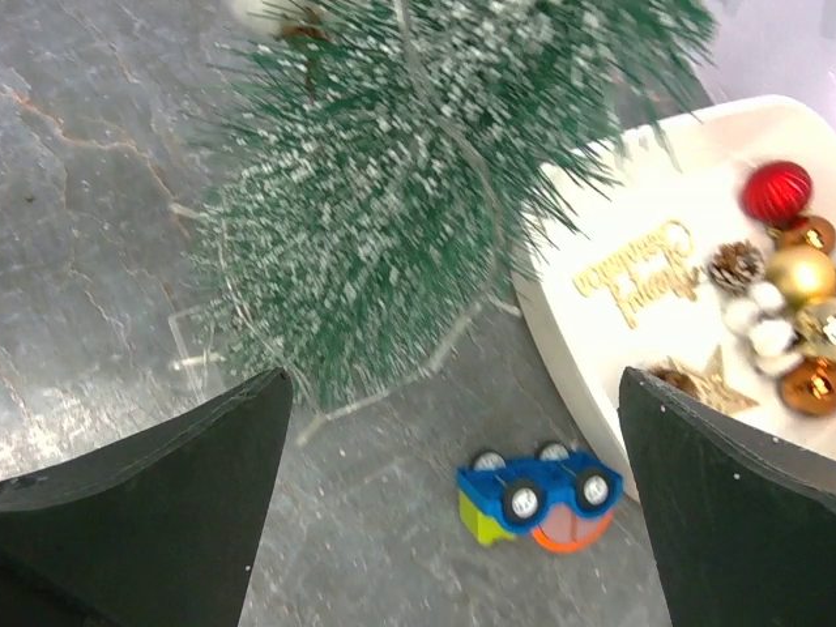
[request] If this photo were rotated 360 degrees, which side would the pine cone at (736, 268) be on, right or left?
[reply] right
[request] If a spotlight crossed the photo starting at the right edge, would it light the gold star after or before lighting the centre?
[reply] before
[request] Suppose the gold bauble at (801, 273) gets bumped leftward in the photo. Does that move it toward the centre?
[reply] yes
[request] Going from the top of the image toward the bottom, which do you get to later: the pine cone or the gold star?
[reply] the gold star
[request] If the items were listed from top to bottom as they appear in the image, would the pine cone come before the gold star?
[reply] yes
